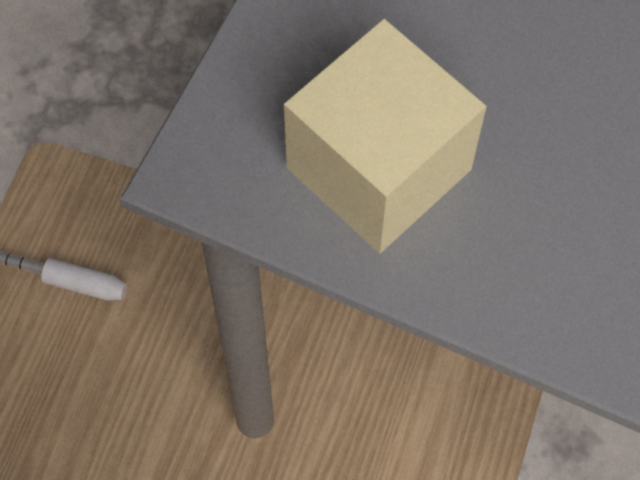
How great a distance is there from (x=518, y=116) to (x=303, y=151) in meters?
0.073

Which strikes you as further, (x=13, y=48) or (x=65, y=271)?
(x=13, y=48)

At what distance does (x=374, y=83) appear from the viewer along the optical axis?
378 millimetres

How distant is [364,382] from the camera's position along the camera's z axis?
66.7 centimetres

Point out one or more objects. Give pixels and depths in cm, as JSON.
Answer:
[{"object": "block", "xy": [382, 134], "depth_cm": 37.2}]

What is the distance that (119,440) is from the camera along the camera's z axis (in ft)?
2.150

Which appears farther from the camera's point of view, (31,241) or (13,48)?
(13,48)

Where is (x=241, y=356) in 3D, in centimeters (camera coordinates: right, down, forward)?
(-3.1, 4.7, 54.2)

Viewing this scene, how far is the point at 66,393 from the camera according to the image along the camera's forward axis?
2.180ft

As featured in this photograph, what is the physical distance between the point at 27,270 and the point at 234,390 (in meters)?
0.151

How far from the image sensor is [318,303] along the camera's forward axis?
26.92 inches

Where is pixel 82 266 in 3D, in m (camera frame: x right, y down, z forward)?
(-0.119, 0.013, 0.681)

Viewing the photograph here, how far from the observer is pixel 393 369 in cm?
67.0

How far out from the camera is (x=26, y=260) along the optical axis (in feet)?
2.238

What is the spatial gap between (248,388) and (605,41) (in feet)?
0.760

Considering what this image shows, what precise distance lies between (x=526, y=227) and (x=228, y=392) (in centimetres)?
29.3

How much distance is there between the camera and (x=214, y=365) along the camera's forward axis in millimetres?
671

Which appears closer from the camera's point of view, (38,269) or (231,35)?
(231,35)
